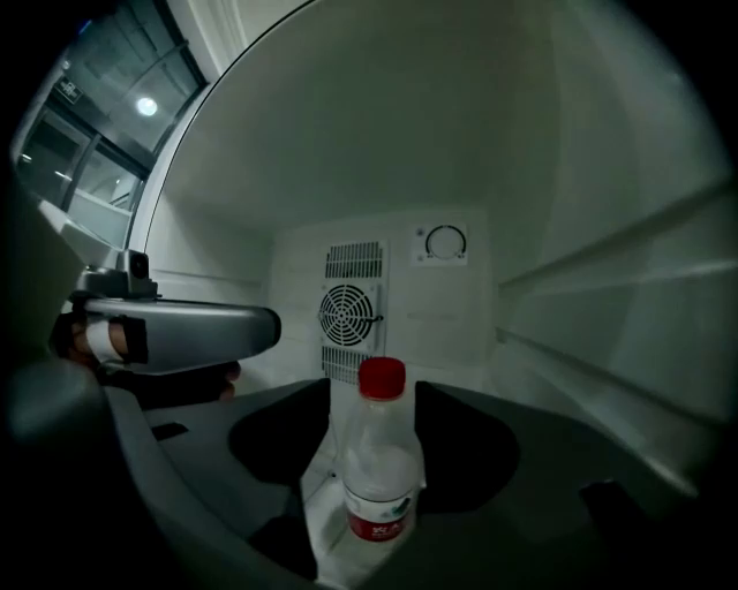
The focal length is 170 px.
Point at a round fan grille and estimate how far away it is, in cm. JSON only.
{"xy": [349, 311], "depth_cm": 22.4}
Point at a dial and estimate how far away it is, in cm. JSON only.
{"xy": [445, 242], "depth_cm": 18.6}
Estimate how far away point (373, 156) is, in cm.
12.4
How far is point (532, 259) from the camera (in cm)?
8.8
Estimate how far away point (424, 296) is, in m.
0.19
